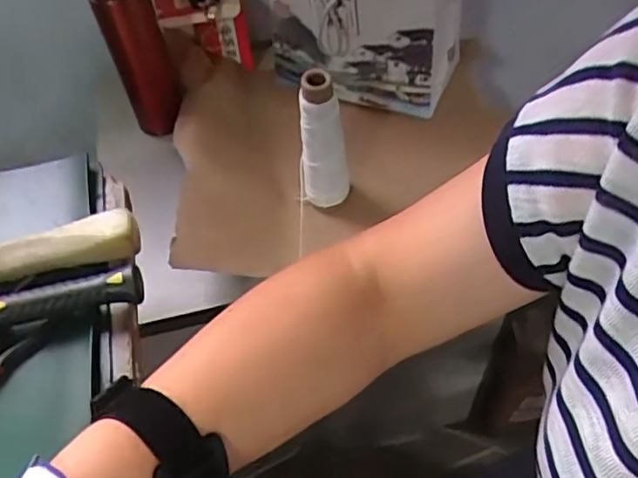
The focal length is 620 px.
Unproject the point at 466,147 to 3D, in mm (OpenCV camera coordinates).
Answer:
(213, -131, 894)

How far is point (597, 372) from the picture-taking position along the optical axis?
10.49 inches

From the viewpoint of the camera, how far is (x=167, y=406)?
0.27 metres

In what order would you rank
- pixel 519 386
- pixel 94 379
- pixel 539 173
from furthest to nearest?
pixel 519 386 > pixel 94 379 > pixel 539 173

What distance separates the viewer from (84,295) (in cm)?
46.0

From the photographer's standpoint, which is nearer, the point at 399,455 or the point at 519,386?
the point at 519,386

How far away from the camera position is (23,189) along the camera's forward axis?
565 millimetres

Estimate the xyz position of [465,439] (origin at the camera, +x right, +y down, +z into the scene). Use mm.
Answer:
(292, 398, 1235)

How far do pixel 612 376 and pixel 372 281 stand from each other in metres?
0.12

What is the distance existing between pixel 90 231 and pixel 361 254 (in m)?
0.25

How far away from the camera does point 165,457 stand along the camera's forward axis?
26.2 centimetres

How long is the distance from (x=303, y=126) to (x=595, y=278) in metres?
0.42

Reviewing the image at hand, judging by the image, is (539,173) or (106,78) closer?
(539,173)

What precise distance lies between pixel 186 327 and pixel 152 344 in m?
0.04

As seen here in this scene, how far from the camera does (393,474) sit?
121.8cm

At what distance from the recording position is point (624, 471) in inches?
9.93

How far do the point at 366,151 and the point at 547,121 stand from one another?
50.9cm

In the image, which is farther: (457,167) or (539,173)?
(457,167)

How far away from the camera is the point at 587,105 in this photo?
0.842ft

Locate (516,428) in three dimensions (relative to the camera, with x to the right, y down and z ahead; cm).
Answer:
(36.9, 35.4, 115.9)

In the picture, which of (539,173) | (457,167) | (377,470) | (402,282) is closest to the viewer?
(539,173)

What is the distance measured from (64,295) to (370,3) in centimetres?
51.6

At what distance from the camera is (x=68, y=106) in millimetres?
824
